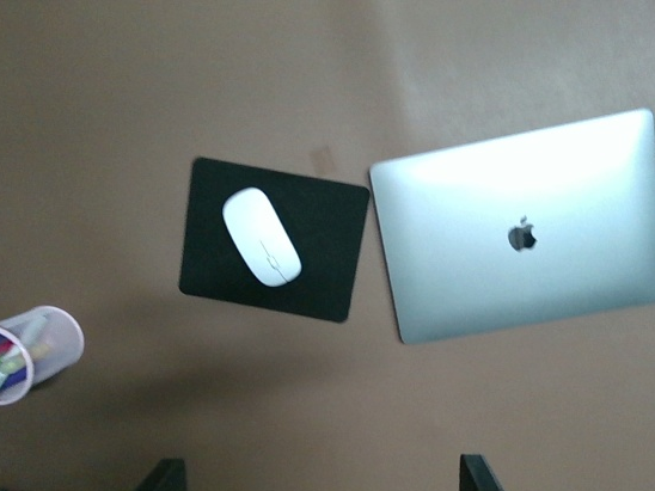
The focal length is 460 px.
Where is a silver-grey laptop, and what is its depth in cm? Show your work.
Location: (536, 226)
Edge pixels: (509, 136), (543, 321)
Size in the image = sqrt((543 - 509)^2 + (321 - 136)^2) = 188 px
True size ≈ 21.0 cm
Distance = focal length * true size / size in the image = 460 * 21.0 / 188 = 51.4 cm
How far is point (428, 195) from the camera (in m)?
0.509
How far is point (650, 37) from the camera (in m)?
0.471
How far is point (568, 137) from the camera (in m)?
0.490
